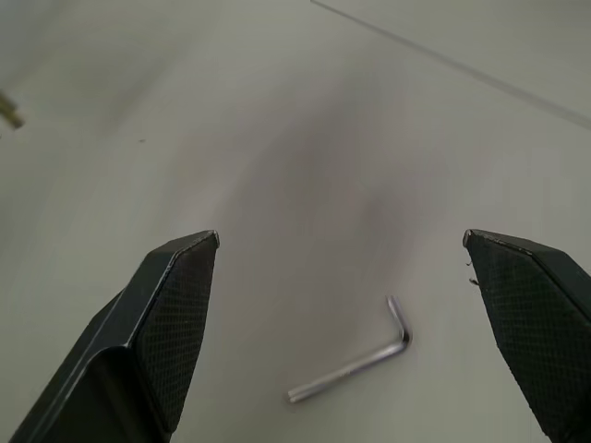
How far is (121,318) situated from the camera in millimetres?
61

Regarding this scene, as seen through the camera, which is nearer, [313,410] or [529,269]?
[529,269]

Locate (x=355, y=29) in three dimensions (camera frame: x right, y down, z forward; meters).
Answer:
(0.045, -0.135, 0.254)

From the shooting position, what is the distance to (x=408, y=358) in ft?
0.54

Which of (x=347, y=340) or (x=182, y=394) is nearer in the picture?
(x=182, y=394)

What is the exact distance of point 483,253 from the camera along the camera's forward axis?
9.3 cm

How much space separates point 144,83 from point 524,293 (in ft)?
0.80

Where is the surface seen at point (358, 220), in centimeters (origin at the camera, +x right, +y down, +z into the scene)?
(3.7, -0.1, 19.8)

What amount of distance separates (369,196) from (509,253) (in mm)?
125

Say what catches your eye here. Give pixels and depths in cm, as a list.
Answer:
- loose hex key (373,358): 16.7 cm

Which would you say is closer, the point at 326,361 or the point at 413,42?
the point at 326,361

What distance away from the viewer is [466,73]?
0.24m

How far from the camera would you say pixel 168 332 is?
0.07 meters

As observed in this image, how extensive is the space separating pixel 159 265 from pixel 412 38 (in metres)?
0.25

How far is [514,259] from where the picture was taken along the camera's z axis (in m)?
0.08

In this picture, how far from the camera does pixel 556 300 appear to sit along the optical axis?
66mm

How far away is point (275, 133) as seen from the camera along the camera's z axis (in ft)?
0.73

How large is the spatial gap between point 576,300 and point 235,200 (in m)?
0.17
